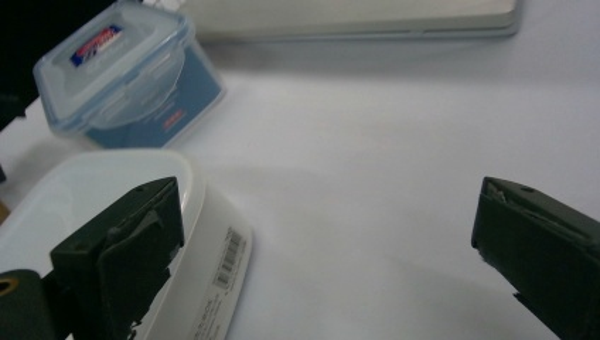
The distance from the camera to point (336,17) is 24.7 centimeters.
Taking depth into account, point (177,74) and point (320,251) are 16.6 centimeters apart.
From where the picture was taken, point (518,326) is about 11.2 centimeters away.
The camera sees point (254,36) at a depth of 29.5 centimeters.
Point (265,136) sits 22.3 centimeters from the camera.
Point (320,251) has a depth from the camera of 15.8 centimeters.
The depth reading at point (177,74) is 22.7 centimeters.
